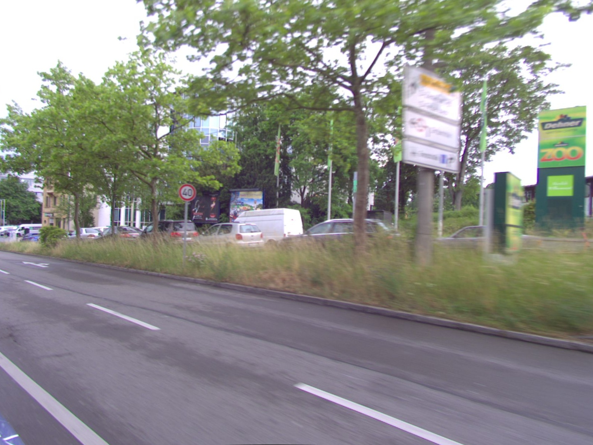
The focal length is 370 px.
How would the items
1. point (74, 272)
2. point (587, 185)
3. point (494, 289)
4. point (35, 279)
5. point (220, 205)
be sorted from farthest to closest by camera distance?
point (220, 205) → point (587, 185) → point (74, 272) → point (35, 279) → point (494, 289)

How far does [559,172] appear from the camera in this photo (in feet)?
63.5

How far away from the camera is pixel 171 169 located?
1313 cm

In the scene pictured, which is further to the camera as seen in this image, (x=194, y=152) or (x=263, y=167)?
(x=263, y=167)

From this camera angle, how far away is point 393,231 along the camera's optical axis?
904 centimetres

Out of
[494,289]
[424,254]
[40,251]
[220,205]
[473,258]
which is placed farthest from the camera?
[220,205]

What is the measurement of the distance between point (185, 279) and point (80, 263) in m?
9.62

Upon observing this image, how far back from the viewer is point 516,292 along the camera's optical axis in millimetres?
6290

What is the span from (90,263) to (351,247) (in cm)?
1429

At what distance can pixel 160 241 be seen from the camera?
16254 millimetres

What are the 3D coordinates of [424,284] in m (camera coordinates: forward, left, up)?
(7.21, -2.42, -1.15)

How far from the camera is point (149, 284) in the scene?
1136cm

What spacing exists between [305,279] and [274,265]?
1.47 m

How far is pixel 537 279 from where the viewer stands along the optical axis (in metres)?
6.50

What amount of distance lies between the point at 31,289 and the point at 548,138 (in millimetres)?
23276

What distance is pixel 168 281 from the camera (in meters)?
12.0

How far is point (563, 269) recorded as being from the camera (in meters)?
6.09

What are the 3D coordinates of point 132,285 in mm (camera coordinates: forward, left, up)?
(11041, 5015, -1870)

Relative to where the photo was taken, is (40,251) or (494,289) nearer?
(494,289)

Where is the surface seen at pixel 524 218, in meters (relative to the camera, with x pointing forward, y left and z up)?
(26.98, -15.97, 0.29)

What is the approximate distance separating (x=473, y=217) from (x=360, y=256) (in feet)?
82.4

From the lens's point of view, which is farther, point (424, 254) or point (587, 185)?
point (587, 185)

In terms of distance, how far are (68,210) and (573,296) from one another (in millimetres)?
56567
